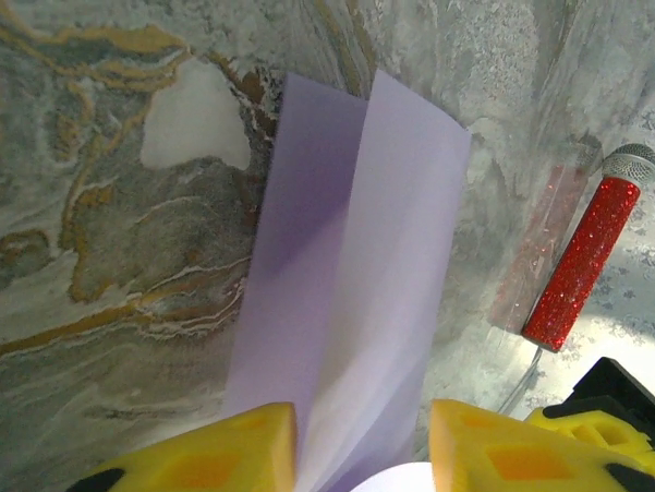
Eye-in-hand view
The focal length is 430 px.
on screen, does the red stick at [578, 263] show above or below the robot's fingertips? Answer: The red stick at [578, 263] appears above the robot's fingertips in the image.
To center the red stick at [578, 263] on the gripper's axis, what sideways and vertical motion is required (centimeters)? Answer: Shift 21.8 cm right and 11.2 cm down.
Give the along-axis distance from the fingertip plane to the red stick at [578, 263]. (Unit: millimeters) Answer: 316 mm or so.
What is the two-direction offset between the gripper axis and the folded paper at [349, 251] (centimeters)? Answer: Go 0.3 cm left and 2.6 cm up.
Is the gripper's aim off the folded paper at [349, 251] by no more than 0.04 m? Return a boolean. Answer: True
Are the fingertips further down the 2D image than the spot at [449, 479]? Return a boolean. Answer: False.
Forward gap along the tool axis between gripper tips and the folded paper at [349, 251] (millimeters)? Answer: I'd say 33 mm.
